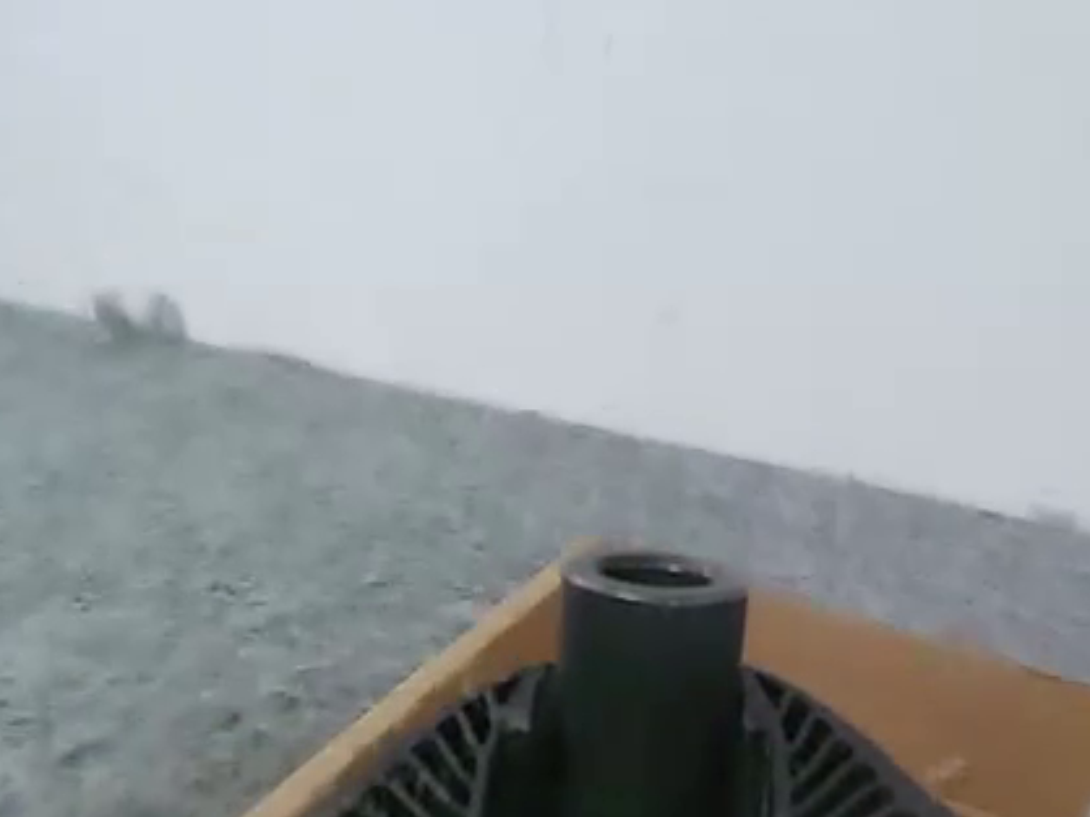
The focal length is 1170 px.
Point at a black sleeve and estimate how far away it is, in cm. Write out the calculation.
Location: (642, 768)
Endpoints: (560, 743), (737, 752)
Apparent size = √((737 − 560)² + (752 − 743)²) = 177 px
Actual size ≈ 1.7 cm
Distance from the camera = focal length × actual size ÷ apparent size = 1170 × 1.7 ÷ 177 = 11.2 cm
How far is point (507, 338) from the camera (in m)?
0.443
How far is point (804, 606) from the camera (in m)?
0.245
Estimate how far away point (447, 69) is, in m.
0.414
